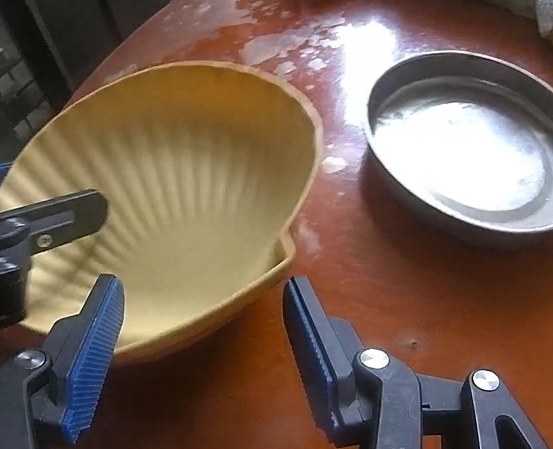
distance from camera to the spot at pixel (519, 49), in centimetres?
25.5 centimeters

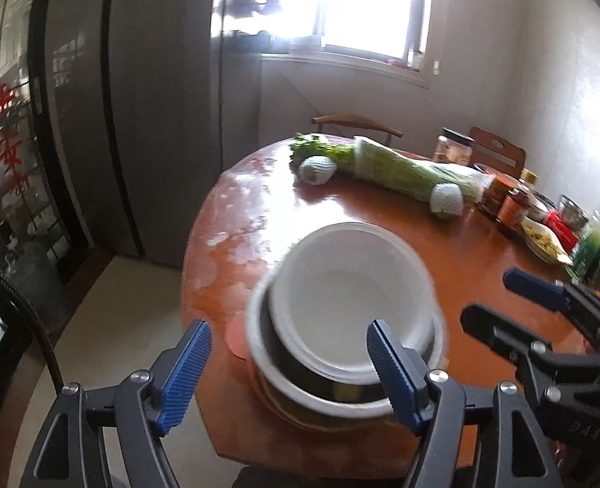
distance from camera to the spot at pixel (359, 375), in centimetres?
13.5 centimeters

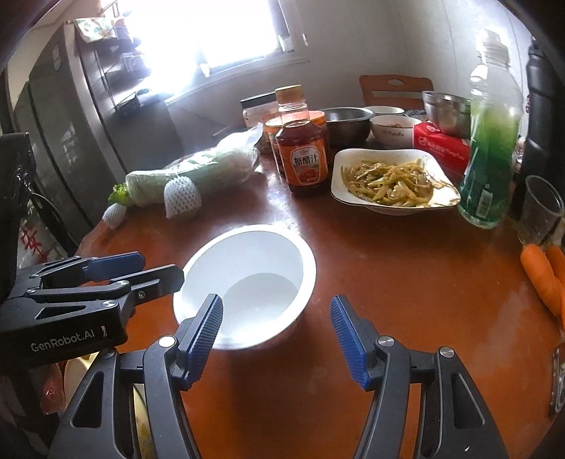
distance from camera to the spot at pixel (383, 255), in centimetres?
19.8 centimeters

